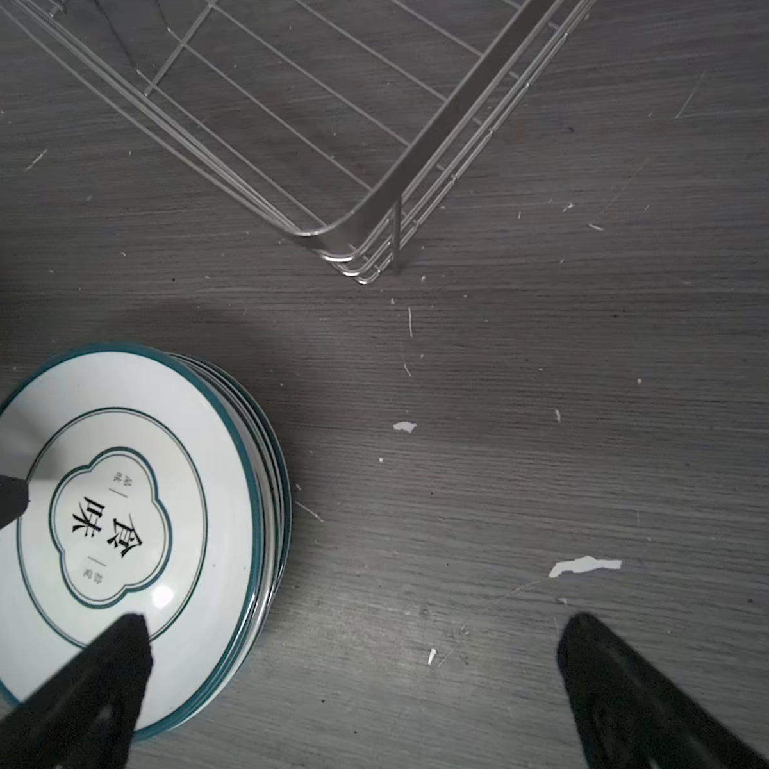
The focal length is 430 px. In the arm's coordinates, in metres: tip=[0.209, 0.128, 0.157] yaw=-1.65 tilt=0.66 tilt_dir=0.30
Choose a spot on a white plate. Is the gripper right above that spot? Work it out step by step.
White plate: pixel (114, 412)
Where the gripper would land: (429, 523)
Gap right in the image ≈ -0.165 m
Gap up in the image ≈ 0.059 m
Image right, in the arm's axes = (cos(yaw), sin(yaw)) = (cos(-1.65), sin(-1.65)) = (-0.079, -0.997)
Image up, in the arm's axes = (-sin(yaw), cos(yaw)) = (0.997, -0.079)
Move = gap right × image right + gap up × image up = -0.165 × (-0.079, -0.997) + 0.059 × (0.997, -0.079) = (0.072, 0.160) m
New position = tip + move = (0.209, 0.128) + (0.072, 0.160) = (0.281, 0.288) m
Length of the move = √(0.072² + 0.160²) = 0.175 m
Lined up (within 0.02 m)? 0.175 ≥ 0.02, so no
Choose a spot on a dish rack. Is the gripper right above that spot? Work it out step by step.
Dish rack: pixel (341, 73)
Where the gripper would land: (429, 523)
Gap right in the image ≈ -0.048 m
Gap up in the image ≈ 0.264 m
Image right, in the arm's axes = (cos(yaw), sin(yaw)) = (cos(-1.65), sin(-1.65)) = (-0.079, -0.997)
Image up, in the arm's axes = (-sin(yaw), cos(yaw)) = (0.997, -0.079)
Move = gap right × image right + gap up × image up = -0.048 × (-0.079, -0.997) + 0.264 × (0.997, -0.079) = (0.267, 0.027) m
New position = tip + move = (0.209, 0.128) + (0.267, 0.027) = (0.476, 0.155) m
Length of the move = √(0.267² + 0.027²) = 0.268 m
Lined up (within 0.02 m)? 0.268 ≥ 0.02, so no
